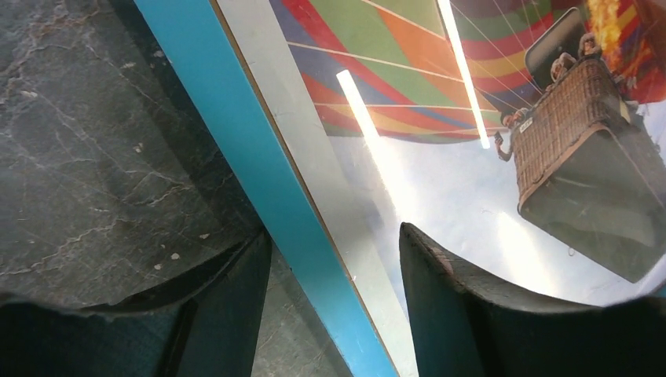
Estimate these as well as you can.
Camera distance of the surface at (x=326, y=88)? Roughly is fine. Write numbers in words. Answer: fourteen centimetres
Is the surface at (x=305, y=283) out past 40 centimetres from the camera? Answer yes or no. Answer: no
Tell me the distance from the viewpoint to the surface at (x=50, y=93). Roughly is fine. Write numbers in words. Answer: eleven centimetres
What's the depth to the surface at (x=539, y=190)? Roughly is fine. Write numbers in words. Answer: twenty-three centimetres
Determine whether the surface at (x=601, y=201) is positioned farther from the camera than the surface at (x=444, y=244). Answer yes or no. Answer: yes
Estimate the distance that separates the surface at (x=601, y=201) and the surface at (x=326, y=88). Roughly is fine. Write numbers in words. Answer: twenty-five centimetres
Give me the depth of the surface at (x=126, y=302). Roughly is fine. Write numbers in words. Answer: seven centimetres
